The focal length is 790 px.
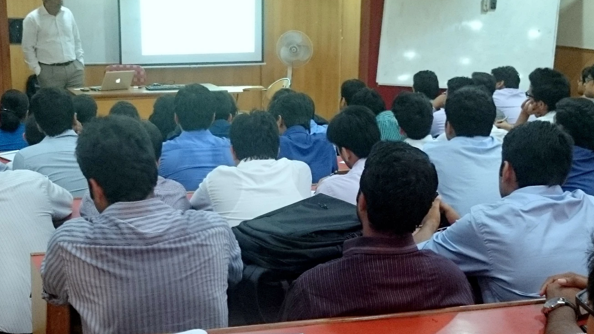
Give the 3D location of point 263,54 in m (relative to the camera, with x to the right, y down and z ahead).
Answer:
(-0.40, -1.33, 9.25)

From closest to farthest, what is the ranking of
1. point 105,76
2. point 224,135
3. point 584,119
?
point 584,119 < point 224,135 < point 105,76

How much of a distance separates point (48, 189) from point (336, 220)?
1.09 m

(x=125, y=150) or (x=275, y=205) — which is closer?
(x=125, y=150)

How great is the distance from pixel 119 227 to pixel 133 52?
22.8 feet

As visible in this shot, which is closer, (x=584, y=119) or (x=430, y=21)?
(x=584, y=119)

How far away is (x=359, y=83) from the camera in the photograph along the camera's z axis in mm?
5797

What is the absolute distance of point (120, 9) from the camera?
8316 mm

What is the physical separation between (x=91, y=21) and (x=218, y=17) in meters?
1.42

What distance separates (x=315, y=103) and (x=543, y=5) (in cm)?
292

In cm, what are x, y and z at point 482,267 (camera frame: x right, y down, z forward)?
(52, 28, 221)

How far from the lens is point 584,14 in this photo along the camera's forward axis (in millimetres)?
8886

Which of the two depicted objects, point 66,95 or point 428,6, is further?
point 428,6

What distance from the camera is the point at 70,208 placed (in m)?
2.82

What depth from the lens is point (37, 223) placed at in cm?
267

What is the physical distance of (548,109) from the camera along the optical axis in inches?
210

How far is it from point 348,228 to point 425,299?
19.0 inches

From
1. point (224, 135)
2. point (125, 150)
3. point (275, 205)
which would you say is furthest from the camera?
point (224, 135)

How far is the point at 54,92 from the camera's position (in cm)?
355

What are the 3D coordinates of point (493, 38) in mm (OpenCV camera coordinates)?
(2181, -1429, 8745)

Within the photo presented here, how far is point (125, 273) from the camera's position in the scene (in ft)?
6.06

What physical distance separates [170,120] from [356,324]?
124 inches

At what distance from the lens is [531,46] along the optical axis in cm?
855
